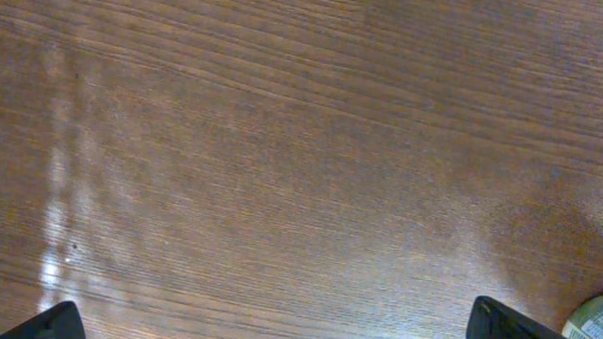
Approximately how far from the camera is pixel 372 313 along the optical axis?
0.855 ft

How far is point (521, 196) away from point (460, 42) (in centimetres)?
10.0

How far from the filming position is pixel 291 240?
0.825ft

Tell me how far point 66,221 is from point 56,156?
0.144 feet

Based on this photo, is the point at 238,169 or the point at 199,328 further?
the point at 199,328

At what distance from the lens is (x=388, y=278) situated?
0.839 feet

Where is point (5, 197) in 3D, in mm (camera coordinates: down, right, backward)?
(18, -197, -247)

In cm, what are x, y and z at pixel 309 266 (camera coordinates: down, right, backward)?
(6.3, 0.5, -25.5)

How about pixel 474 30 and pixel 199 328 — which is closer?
pixel 474 30

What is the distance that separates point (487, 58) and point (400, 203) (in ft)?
0.317

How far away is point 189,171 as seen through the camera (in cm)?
24.3

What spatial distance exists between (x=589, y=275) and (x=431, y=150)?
0.132m

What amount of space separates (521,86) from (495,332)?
192mm

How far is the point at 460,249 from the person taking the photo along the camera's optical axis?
252 millimetres

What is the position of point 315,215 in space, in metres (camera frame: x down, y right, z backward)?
(0.029, 0.008, -0.248)

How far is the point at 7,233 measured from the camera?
0.251m

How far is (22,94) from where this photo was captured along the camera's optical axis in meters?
0.234

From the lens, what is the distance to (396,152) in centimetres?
24.1

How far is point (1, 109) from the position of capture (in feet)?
0.774

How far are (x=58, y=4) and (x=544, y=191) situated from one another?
1.024 feet
